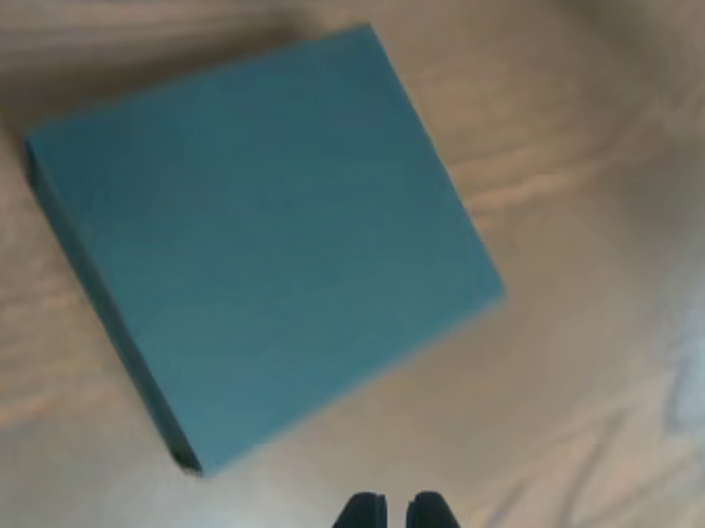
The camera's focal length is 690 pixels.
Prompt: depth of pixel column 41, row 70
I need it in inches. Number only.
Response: 16.4

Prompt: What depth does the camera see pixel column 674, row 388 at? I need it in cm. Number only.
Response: 55.6

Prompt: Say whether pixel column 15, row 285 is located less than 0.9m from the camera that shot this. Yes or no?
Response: yes

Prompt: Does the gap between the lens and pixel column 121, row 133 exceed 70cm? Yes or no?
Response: no

